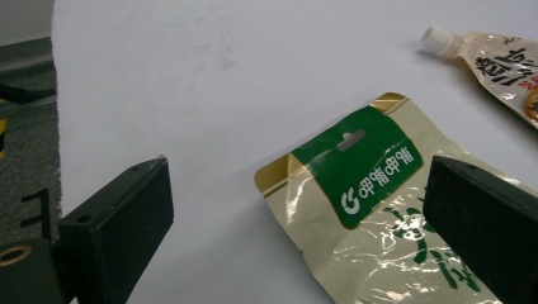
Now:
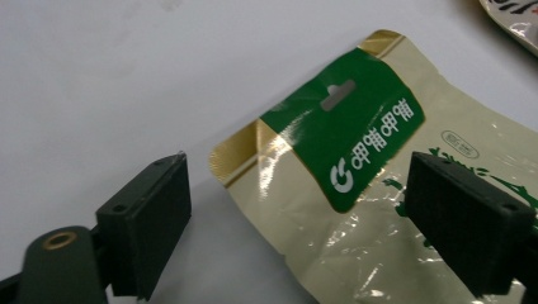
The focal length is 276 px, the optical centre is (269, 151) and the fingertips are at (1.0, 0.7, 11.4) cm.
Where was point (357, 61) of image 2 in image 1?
[367, 115]
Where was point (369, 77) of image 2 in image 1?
[377, 129]
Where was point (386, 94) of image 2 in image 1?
[390, 142]
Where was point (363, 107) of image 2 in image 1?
[371, 150]
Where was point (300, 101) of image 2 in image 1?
[321, 143]
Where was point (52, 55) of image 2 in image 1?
[139, 98]
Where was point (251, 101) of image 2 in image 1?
[285, 140]
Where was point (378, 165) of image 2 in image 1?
[381, 196]
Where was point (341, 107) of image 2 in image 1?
[353, 149]
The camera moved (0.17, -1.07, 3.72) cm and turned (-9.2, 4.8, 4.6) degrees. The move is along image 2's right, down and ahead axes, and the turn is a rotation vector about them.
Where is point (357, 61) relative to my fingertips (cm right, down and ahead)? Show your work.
In image 1: (367, 115)
Lens distortion: small
Without the rotation = (367, 115) rotated by (9.2, -4.8, -4.6) degrees = (340, 63)
Parallax in x = 340 − 357 = -17 px
Pixels from centre = 340 − 269 = 71 px
Depth = (focal length × move right − pixels from centre × move ahead) ÷ parallax = (276 × 0.17 − 71 × 3.72) ÷ (-17) = (46.92 − 264.12) ÷ (-17) = -217.2 ÷ (-17) = 12.8 cm
Right of the camera = (x − centre x) × depth ÷ focal length = (357 − 269) × 12.8 ÷ 276 = 4.1 cm
Down from the camera = (y − centre y) × depth ÷ focal length = (61 − 151) × 12.8 ÷ 276 = -4.2 cm
Offset = (right, down, depth) − fingertips = (4.1, -4.2, 12.8) − (1.0, 0.7, 11.4) = (3.1, -4.9, 1.4) cm
Is that point where the fingertips would close? no
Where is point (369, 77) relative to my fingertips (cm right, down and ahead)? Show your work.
In image 1: (377, 129)
Lens distortion: small
Without the rotation = (377, 129) rotated by (9.2, -4.8, -4.6) degrees = (350, 77)
Parallax in x = 350 − 369 = -19 px
Pixels from centre = 350 − 269 = 81 px
Depth = (focal length × move right − pixels from centre × move ahead) ÷ parallax = (276 × 0.17 − 81 × 3.72) ÷ (-19) = (46.92 − 301.32) ÷ (-19) = -254.4 ÷ (-19) = 13.4 cm
Right of the camera = (x − centre x) × depth ÷ focal length = (369 − 269) × 13.4 ÷ 276 = 4.9 cm
Down from the camera = (y − centre y) × depth ÷ focal length = (77 − 151) × 13.4 ÷ 276 = -3.6 cm
Offset = (right, down, depth) − fingertips = (4.9, -3.6, 13.4) − (1.0, 0.7, 11.4) = (3.9, -4.3, 2.0) cm
Is that point where the fingertips would close? no
